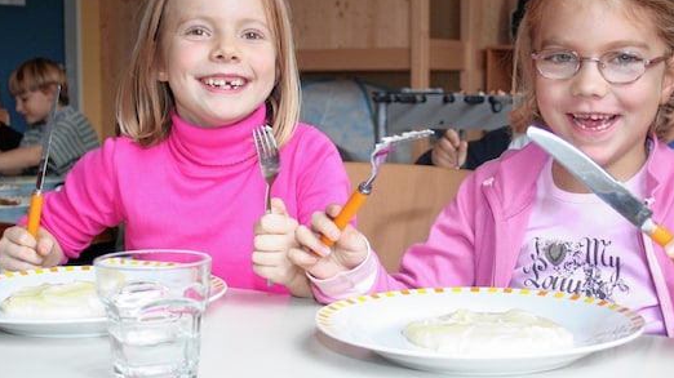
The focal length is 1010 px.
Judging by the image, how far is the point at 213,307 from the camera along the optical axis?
1161mm

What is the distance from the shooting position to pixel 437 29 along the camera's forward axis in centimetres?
607

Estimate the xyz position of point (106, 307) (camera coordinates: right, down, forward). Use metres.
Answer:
(-0.20, 0.10, 0.88)

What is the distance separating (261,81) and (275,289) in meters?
0.33

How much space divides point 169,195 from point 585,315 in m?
0.83

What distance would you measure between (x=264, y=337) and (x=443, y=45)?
16.7 ft

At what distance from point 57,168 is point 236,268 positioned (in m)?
2.88

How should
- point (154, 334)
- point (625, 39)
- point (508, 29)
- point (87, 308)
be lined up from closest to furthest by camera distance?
point (154, 334) < point (87, 308) < point (625, 39) < point (508, 29)

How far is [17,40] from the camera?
21.1 feet

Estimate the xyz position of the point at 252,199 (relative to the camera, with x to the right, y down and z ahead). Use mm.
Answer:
(-135, 17, 1616)

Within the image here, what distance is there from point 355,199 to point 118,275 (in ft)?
0.88

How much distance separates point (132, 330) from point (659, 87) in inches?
31.8

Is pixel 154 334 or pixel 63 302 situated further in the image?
pixel 63 302

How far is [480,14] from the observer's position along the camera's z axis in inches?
244

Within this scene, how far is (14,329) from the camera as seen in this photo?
103cm

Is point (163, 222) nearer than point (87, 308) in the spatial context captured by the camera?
No

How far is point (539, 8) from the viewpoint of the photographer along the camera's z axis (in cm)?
139

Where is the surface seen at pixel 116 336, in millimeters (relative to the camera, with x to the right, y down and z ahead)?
(-186, 125, 860)

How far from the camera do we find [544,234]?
1381mm

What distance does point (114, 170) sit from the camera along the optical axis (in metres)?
1.66

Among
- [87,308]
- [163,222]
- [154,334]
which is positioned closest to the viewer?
[154,334]

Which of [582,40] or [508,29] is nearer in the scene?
[582,40]

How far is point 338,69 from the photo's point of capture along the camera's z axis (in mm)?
6090
